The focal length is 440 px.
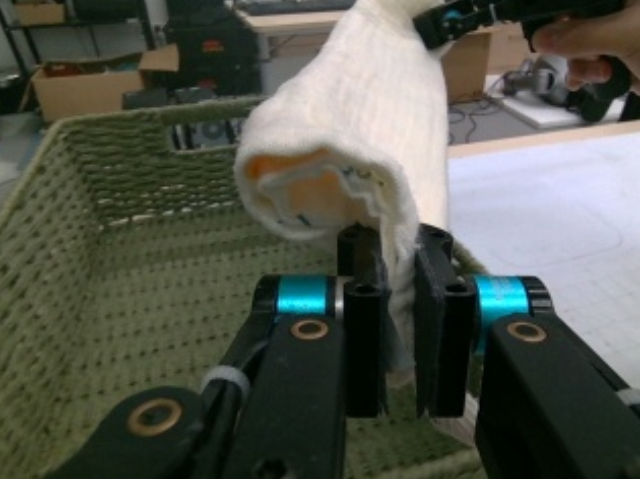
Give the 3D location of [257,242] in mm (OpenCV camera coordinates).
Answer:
(-61, 3, 436)

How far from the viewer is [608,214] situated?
464 millimetres

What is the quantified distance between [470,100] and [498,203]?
2.384 m

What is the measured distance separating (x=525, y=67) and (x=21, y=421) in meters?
2.961

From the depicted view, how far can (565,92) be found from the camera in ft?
7.752

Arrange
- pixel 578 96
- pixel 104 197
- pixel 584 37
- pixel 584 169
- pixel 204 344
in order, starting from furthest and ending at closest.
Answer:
pixel 578 96, pixel 584 169, pixel 104 197, pixel 204 344, pixel 584 37

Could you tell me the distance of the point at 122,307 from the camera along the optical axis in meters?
0.372

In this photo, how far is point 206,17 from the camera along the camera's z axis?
257.5 centimetres

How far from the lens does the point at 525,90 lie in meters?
2.548

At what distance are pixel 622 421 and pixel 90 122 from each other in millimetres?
454

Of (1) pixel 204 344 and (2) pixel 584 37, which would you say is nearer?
(2) pixel 584 37

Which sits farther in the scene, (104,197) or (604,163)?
(604,163)

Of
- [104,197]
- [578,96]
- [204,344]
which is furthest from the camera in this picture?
[578,96]

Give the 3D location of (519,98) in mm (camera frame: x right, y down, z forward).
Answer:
(1190, -844, 2554)

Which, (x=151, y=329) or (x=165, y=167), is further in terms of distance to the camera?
(x=165, y=167)

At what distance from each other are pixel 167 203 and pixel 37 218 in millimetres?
165

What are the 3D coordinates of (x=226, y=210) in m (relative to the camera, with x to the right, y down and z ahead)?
(-0.100, -0.032, 0.484)

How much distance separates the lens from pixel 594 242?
16.74 inches

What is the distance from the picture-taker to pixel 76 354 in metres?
0.335

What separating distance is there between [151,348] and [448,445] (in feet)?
0.723

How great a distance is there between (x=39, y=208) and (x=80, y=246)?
0.221 feet

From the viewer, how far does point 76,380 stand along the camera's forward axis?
1.039 ft

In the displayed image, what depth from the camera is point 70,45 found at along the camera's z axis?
2806mm
